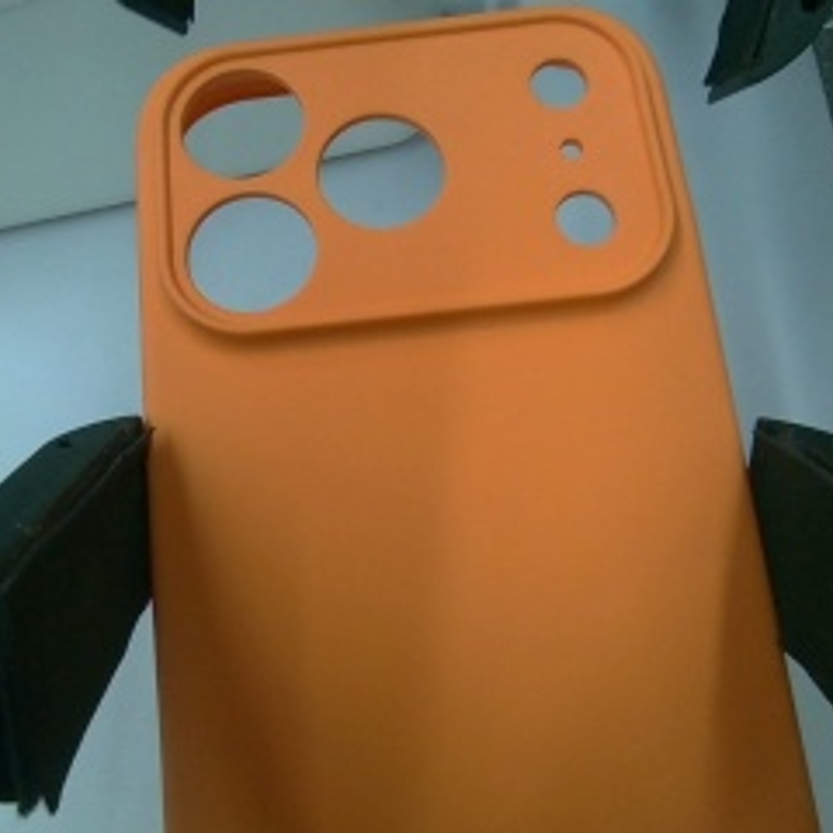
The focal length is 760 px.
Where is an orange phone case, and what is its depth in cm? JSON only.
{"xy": [470, 633], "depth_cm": 8.1}
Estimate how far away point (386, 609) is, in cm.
8.2
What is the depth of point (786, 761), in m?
0.078
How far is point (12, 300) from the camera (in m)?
0.308
